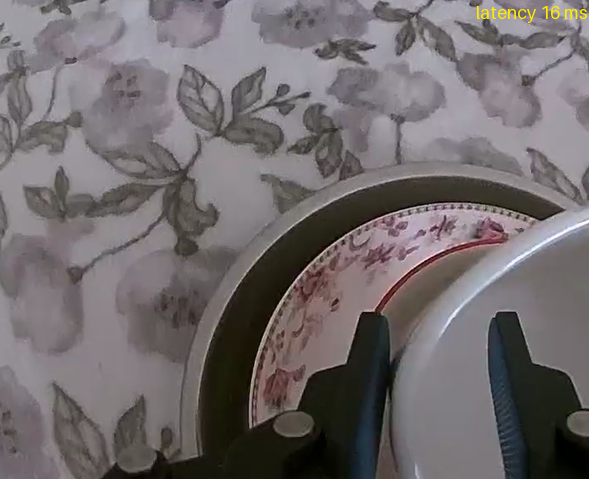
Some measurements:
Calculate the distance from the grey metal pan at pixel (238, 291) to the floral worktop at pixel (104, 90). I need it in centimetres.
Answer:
The distance is about 16.1 centimeters.
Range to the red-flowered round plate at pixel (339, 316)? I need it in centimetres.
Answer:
Roughly 22.2 centimeters from the viewpoint.
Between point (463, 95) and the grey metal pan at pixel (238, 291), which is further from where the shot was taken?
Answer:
Point (463, 95) is further.
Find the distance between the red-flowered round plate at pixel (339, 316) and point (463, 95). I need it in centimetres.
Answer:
About 16.0 centimeters, straight-line.
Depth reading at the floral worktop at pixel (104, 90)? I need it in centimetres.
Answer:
It's roughly 28.7 centimeters from the lens.
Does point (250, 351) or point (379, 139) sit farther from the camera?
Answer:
The farther one is point (379, 139).
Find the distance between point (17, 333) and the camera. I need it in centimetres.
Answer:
Close to 23.4 centimeters.
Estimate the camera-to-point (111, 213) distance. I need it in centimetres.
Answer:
The depth is 25.9 centimeters.
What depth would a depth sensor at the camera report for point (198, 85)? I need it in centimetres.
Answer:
Depth: 29.0 centimeters.
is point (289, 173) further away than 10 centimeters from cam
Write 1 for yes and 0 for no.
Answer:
1
